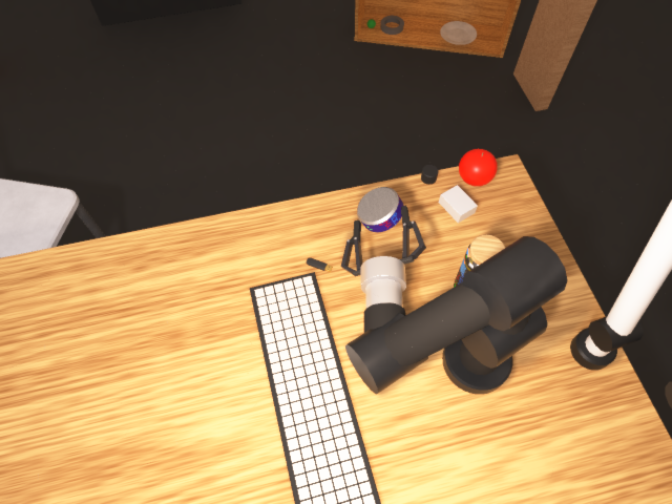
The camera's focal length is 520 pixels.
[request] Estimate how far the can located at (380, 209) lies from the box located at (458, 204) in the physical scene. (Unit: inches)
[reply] 8 inches
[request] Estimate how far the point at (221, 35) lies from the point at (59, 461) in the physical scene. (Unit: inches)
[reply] 88 inches
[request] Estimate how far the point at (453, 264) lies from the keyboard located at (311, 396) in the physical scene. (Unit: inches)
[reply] 15 inches
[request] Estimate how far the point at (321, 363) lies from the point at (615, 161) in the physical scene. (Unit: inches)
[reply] 71 inches
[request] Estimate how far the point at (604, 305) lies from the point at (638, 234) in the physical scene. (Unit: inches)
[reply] 14 inches
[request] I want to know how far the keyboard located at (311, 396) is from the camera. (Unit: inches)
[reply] 35 inches
